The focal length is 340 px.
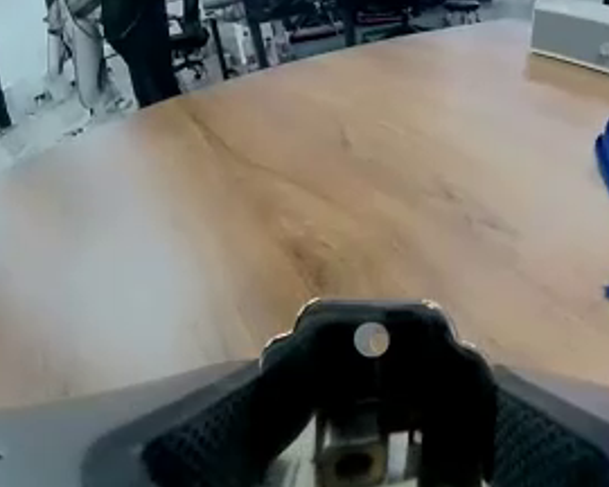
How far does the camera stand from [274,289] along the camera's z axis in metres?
0.171

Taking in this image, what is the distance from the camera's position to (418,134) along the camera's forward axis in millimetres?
256

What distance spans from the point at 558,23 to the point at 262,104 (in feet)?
1.345

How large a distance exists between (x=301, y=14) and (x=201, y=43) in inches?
106.51

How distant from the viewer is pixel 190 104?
419 mm

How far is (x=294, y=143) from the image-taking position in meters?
0.281

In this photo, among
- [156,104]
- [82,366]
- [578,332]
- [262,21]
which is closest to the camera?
[578,332]

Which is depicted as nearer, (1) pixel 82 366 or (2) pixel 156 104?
(1) pixel 82 366

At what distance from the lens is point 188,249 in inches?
8.19

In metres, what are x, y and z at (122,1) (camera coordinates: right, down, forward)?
(-0.844, -1.015, 1.250)

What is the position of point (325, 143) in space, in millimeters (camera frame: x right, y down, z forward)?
(16, -82, 272)

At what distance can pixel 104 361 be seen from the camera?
159mm

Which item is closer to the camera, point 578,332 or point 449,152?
point 578,332

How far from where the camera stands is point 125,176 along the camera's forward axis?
302 mm

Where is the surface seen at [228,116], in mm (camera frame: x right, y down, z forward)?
(-85, -135, 358)

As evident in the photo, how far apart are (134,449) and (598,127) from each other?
1.155 ft

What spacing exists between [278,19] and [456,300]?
1.465m

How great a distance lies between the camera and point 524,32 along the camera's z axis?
0.487 metres

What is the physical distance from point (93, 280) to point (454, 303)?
206 mm

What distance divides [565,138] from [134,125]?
46.6 cm

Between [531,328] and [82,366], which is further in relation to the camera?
[82,366]

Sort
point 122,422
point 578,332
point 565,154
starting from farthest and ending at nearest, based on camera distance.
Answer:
point 565,154, point 578,332, point 122,422

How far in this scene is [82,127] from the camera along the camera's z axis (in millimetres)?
2843
